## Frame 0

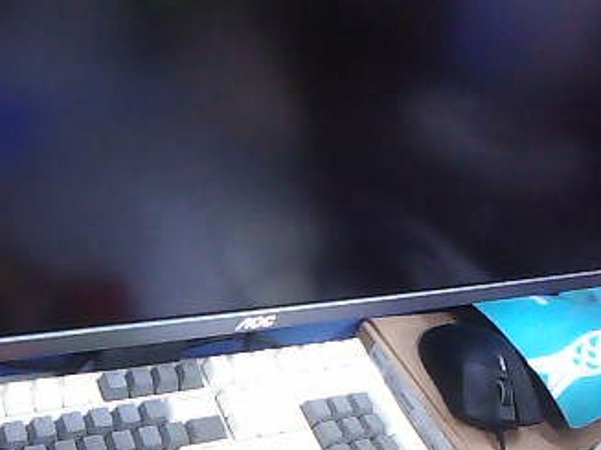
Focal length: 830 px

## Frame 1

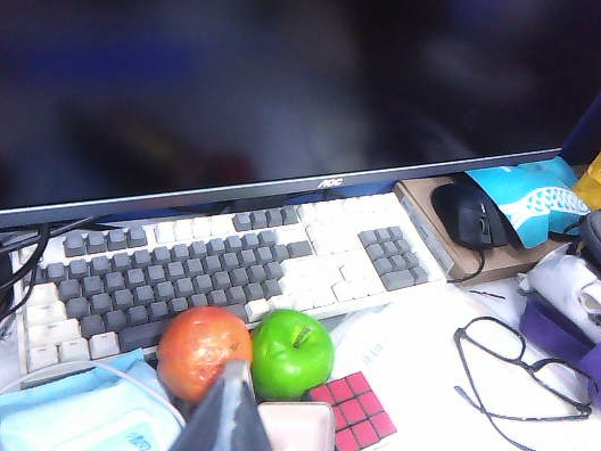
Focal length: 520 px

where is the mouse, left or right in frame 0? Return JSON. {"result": "right"}
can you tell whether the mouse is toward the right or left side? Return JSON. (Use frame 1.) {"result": "right"}
